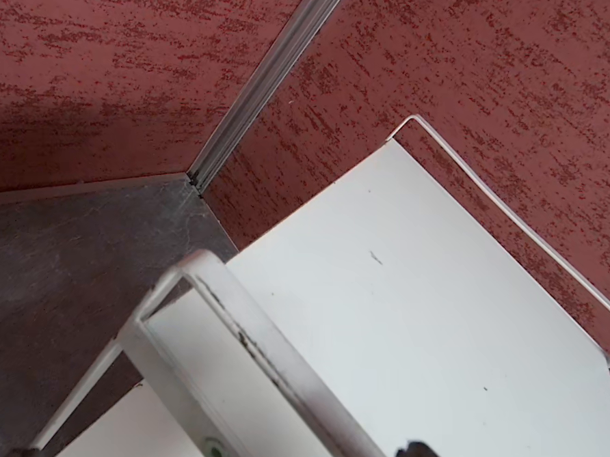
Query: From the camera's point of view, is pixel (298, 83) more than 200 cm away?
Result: no
